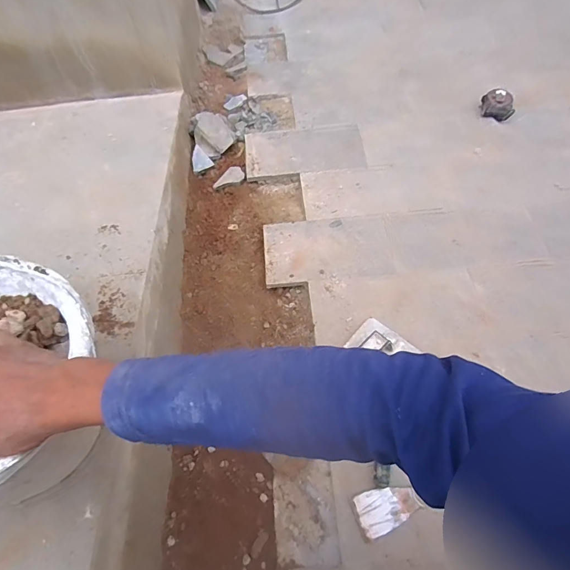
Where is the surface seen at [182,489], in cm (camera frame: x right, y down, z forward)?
(-15.7, 31.6, 58.7)

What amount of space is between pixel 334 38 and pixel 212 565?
4.475ft

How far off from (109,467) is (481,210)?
80.6 centimetres

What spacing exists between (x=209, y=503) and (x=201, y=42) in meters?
1.27

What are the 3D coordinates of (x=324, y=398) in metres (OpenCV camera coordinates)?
(0.024, 0.068, 0.228)

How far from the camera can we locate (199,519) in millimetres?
563

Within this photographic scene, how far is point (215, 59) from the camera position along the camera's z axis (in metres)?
1.20

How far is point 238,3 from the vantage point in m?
1.37

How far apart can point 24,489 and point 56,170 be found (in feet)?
2.12

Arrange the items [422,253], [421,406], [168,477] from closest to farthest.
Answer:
1. [421,406]
2. [168,477]
3. [422,253]

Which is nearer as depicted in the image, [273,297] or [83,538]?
[83,538]

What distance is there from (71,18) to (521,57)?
3.604 ft

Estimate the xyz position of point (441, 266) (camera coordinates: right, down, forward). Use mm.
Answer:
(304, -34, 757)

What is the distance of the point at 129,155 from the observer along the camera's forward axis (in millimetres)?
850

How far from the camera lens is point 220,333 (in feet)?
2.46

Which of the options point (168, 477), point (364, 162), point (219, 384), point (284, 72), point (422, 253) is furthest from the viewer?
point (284, 72)

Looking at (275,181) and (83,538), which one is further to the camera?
(275,181)

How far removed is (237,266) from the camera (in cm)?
81.9

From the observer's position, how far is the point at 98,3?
34.97 inches

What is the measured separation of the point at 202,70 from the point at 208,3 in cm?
33.4

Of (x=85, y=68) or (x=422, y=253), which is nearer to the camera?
(x=422, y=253)

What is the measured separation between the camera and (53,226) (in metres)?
0.72

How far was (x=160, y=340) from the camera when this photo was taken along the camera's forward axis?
0.64m
